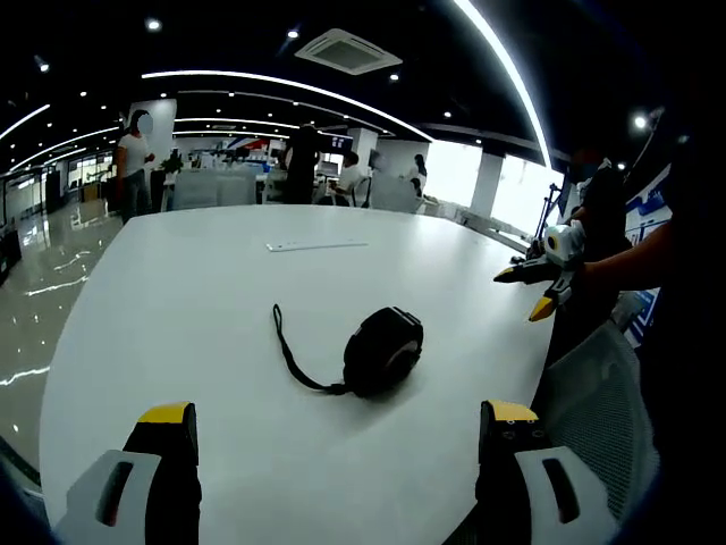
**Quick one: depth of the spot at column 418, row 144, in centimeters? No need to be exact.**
587

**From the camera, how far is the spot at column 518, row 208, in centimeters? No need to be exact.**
435

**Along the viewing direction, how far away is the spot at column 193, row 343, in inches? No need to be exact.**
9

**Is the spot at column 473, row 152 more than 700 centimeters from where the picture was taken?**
no

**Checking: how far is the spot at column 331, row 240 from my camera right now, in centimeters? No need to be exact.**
68

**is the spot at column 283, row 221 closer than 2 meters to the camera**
yes

